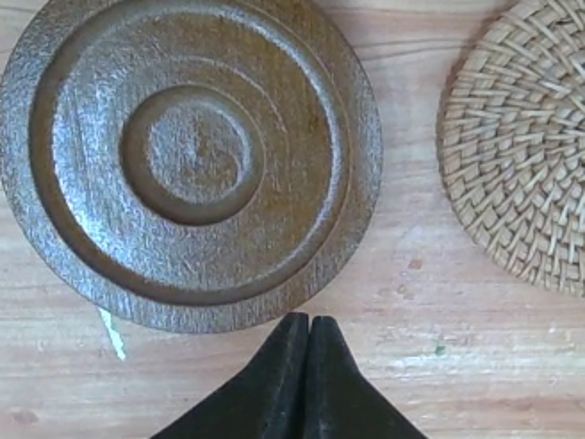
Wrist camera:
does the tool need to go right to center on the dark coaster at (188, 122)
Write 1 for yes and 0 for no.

0

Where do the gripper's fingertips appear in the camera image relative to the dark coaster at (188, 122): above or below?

below

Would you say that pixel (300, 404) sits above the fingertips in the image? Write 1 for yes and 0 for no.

0

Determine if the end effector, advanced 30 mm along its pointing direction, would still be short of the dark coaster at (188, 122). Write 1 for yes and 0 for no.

1

